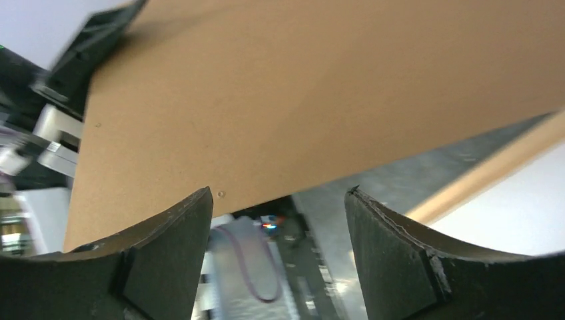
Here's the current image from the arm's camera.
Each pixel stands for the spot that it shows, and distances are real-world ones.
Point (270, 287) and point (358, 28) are 0.551 meters apart.
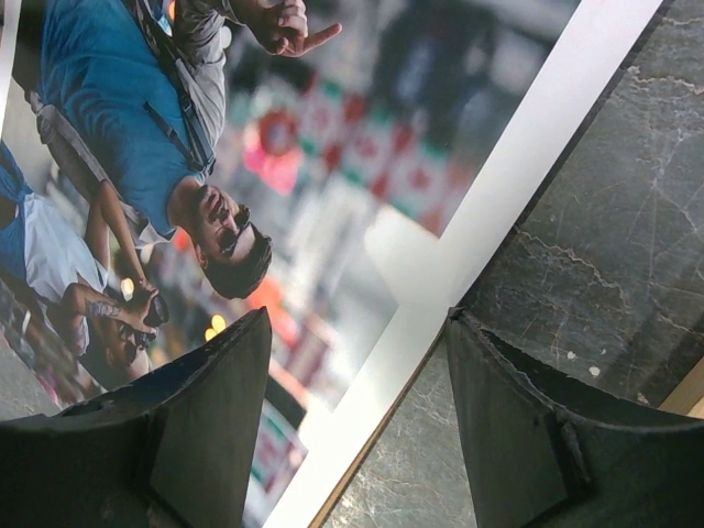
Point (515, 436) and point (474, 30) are 0.113 meters apart.
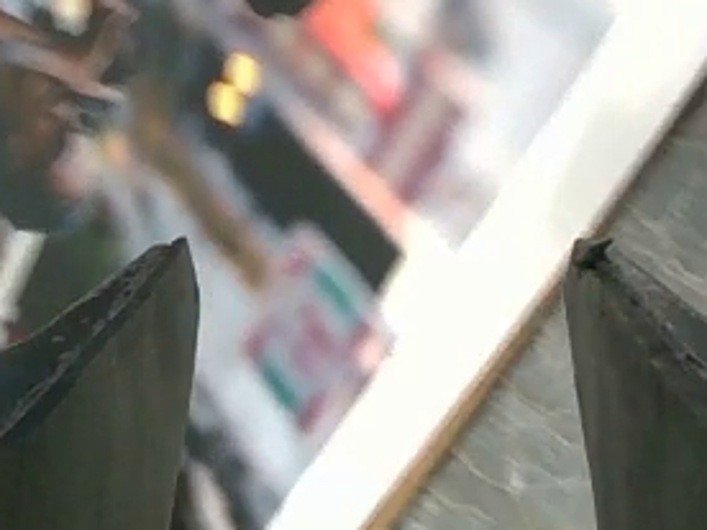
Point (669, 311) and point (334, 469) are 0.133 meters apart.
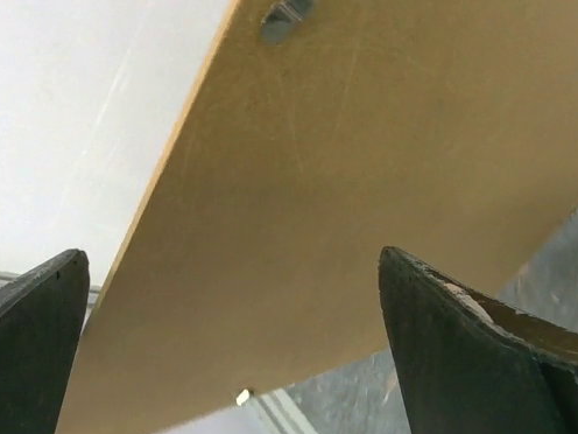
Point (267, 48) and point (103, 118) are 0.539 meters apart.
